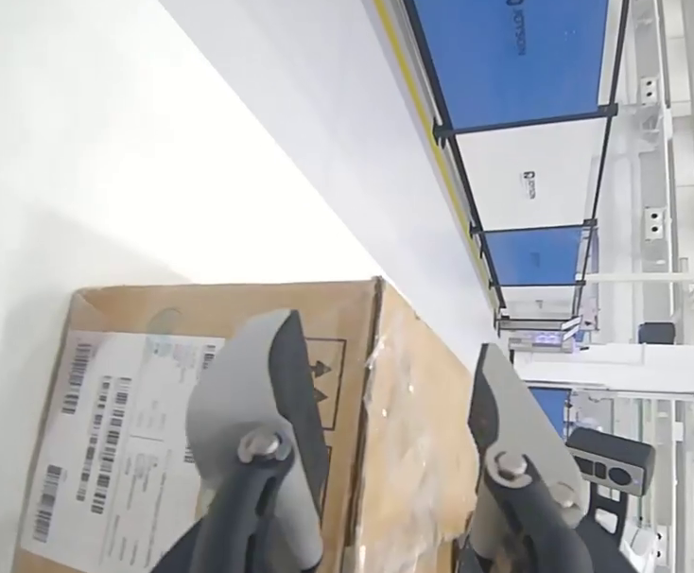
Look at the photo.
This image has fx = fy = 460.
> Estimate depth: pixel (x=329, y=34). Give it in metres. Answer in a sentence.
The photo places pixel (x=329, y=34) at a depth of 1.94 m.
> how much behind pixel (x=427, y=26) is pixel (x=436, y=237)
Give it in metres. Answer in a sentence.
From the viewpoint, pixel (x=436, y=237) is farther than pixel (x=427, y=26) by approximately 0.87 m.
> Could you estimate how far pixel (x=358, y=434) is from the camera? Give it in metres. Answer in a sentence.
Seen from the camera, pixel (x=358, y=434) lies at a depth of 0.15 m.
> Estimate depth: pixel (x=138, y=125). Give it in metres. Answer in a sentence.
The distance between the lens and pixel (x=138, y=125) is 0.28 m.
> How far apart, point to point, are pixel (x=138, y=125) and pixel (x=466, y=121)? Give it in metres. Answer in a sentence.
Pixel (x=466, y=121) lies at a distance from pixel (x=138, y=125) of about 3.13 m.
